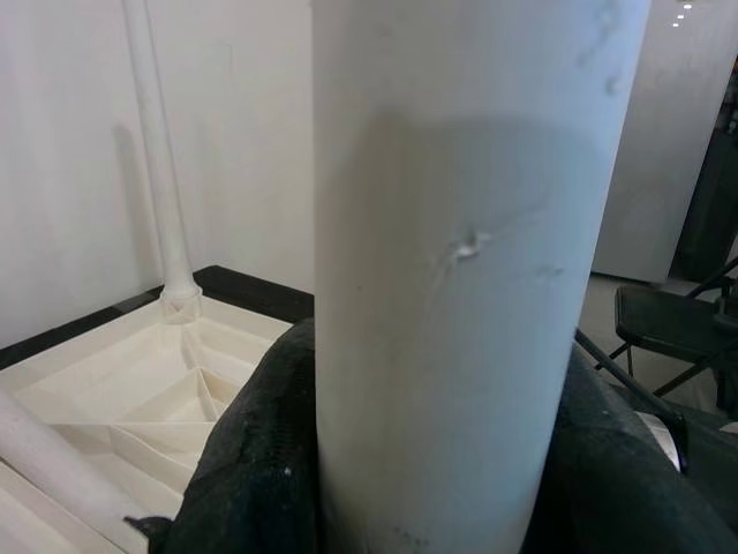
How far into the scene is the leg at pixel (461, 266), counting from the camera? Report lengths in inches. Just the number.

2.3

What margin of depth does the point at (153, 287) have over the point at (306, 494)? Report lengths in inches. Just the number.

25.4

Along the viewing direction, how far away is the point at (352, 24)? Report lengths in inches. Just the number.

2.1

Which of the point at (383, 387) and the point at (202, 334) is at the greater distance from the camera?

point at (202, 334)

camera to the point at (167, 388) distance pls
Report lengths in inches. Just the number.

18.5

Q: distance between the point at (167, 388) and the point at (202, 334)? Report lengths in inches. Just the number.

5.2

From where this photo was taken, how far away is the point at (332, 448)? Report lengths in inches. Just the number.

2.4

